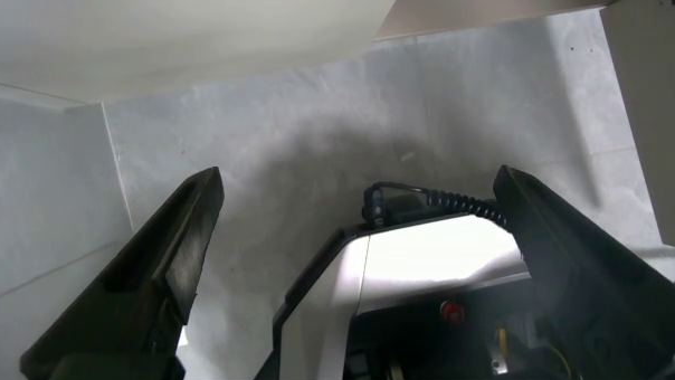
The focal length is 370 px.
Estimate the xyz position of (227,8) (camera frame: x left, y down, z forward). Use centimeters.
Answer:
(8.4, -13.9, 28.1)

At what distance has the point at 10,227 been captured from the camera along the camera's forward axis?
1.288 ft

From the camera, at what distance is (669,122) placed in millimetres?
518

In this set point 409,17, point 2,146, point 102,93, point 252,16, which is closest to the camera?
point 252,16

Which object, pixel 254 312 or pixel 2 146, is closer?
pixel 2 146

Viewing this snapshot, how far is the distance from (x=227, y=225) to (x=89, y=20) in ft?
1.439

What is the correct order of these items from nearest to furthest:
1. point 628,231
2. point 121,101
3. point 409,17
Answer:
point 409,17, point 121,101, point 628,231

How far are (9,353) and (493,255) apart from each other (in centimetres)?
53.9

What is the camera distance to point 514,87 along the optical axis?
674 millimetres

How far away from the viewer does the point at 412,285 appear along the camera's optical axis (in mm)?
448

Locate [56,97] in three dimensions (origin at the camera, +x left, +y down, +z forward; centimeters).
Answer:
(33.7, -11.0, 43.5)

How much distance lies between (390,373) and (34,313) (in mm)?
438

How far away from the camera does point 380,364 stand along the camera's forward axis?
0.499m

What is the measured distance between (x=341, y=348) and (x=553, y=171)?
1.726 feet

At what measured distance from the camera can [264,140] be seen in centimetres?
64.2

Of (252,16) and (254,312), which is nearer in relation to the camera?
(252,16)

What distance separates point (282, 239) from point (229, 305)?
0.156 metres

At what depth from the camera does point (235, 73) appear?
481 millimetres

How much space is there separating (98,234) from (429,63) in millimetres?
610

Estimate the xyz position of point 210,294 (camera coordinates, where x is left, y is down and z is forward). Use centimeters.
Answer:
(23.1, 19.0, 66.1)

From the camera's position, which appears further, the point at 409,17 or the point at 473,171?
the point at 473,171

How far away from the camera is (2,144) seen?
0.399 meters

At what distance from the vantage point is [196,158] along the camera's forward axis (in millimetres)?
634
